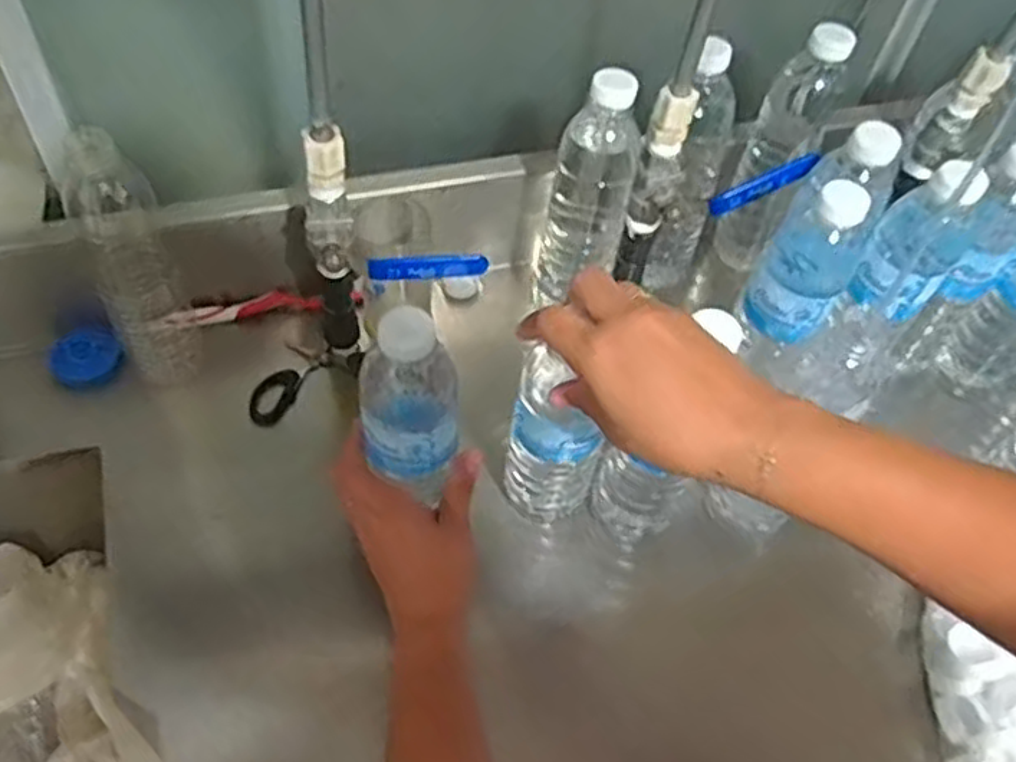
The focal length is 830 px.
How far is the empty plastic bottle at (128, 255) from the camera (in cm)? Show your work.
Edges: (80, 125), (180, 382)
True size ≈ 20.3 cm
Apparent size = √((180 − 80)² + (382 − 125)²) = 276 px
Distance from the camera = focal length × true size / apparent size = 830 × 20.3 / 276 = 61.0 cm
